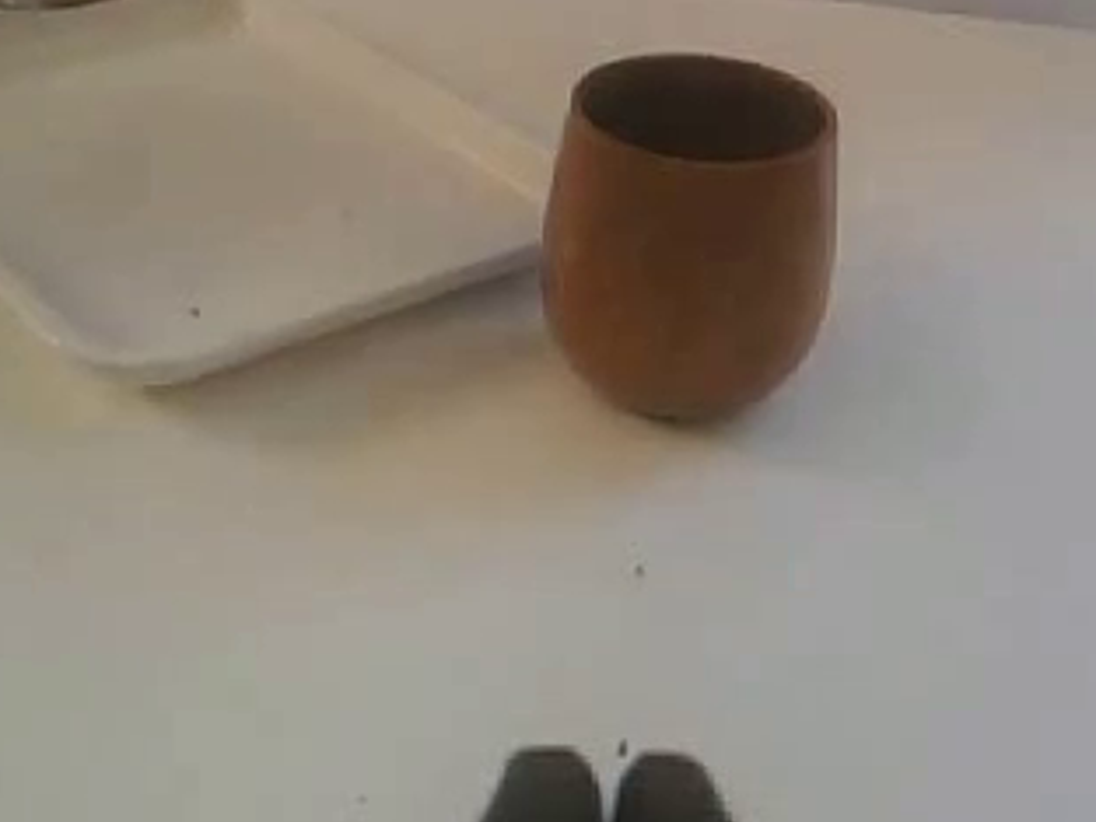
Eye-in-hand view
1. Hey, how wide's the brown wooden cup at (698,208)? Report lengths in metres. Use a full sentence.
The brown wooden cup at (698,208) is roughly 0.070 m across.
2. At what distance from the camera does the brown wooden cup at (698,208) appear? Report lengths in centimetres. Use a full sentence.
The distance from the camera to the brown wooden cup at (698,208) is 39.7 cm.
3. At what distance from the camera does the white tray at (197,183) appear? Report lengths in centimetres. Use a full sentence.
The white tray at (197,183) is at a depth of 53.4 cm.
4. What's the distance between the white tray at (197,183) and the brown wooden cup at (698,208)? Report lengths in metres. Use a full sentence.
Measured in 3D, the distance from the white tray at (197,183) to the brown wooden cup at (698,208) is 0.203 m.
